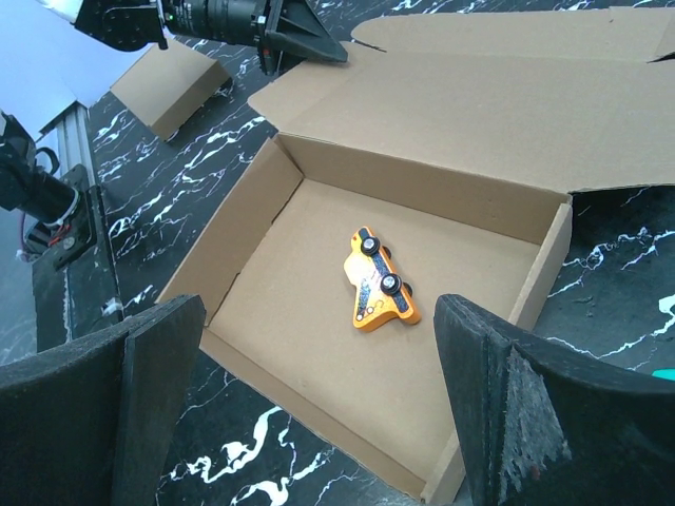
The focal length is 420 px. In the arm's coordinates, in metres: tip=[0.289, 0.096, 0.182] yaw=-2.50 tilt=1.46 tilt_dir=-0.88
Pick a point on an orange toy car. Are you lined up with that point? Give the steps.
Orange toy car: at (383, 295)
Where the gripper would land, going straight down: (422, 403)
Error right in the picture: about -0.015 m
Error up in the picture: about 0.074 m
Picture right, in the arm's axes = (cos(yaw), sin(yaw)) = (cos(-2.50), sin(-2.50)) = (-0.801, -0.598)
Picture up, in the arm's axes = (-sin(yaw), cos(yaw)) = (0.598, -0.801)
Move = error right * picture right + error up * picture up = -0.015 * (-0.801, -0.598) + 0.074 * (0.598, -0.801) = (0.056, -0.050) m
New position = tip + move = (0.289, 0.096) + (0.056, -0.050) = (0.345, 0.046) m
Length of the move = sqrt(0.056^2 + (-0.050)^2) = 0.075 m
Lined up (within 0.02 m)? 0.075 >= 0.02, so no
